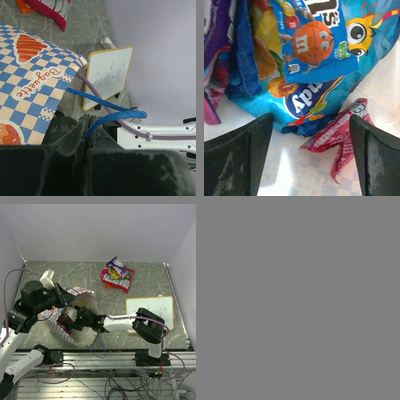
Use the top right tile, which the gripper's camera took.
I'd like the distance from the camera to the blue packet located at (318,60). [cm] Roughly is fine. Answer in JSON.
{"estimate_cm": 13}

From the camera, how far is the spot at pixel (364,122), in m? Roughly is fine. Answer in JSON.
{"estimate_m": 0.11}

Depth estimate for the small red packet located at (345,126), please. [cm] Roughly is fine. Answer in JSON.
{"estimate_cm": 16}

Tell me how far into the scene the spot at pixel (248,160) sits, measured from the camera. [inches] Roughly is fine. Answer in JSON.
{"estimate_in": 4}

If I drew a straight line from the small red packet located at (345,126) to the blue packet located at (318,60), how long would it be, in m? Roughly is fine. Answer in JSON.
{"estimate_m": 0.07}

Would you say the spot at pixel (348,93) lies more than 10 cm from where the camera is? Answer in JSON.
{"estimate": true}

